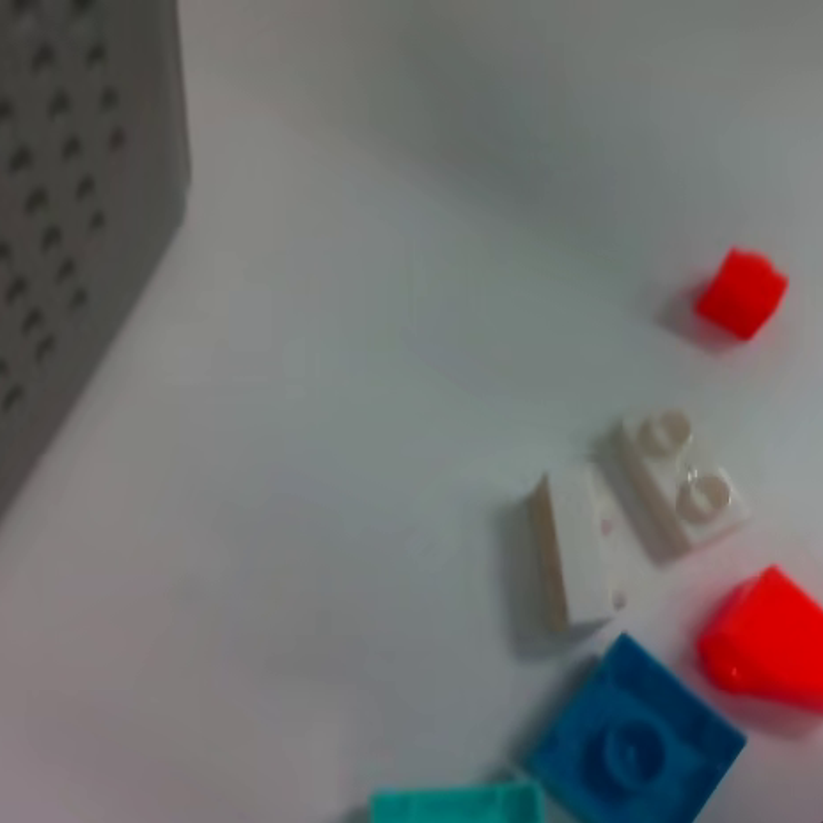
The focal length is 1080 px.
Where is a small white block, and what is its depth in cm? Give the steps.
Position in the image: (689, 492)
Opposite edges: (640, 415), (716, 537)
Size in the image = sqrt((716 - 640)**2 + (537 - 415)**2) = 144 px
Actual size ~ 3.1 cm
Distance = focal length * actual size / size in the image = 1080 * 3.1 / 144 = 23.2 cm
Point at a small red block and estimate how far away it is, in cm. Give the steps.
Position in the image: (747, 288)
Opposite edges: (721, 326), (767, 259)
Size in the image = sqrt((767 - 721)**2 + (326 - 259)**2) = 81 px
Actual size ~ 1.8 cm
Distance = focal length * actual size / size in the image = 1080 * 1.8 / 81 = 24.0 cm
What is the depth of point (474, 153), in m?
0.256
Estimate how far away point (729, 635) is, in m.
0.212
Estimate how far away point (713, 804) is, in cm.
21.4
